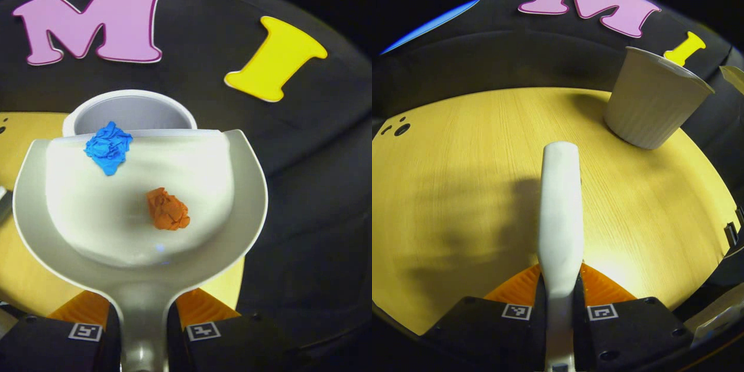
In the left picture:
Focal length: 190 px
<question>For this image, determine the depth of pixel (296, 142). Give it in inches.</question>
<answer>Roughly 22.2 in from the viewpoint.</answer>
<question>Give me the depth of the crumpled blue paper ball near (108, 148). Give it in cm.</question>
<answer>Its depth is about 15.5 cm.</answer>
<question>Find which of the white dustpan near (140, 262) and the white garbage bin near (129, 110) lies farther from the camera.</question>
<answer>The white garbage bin is further away.</answer>
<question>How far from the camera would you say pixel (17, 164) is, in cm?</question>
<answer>The depth is 43.2 cm.</answer>
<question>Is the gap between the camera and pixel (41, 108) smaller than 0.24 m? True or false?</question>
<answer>False</answer>
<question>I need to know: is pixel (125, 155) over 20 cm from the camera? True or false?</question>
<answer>False</answer>
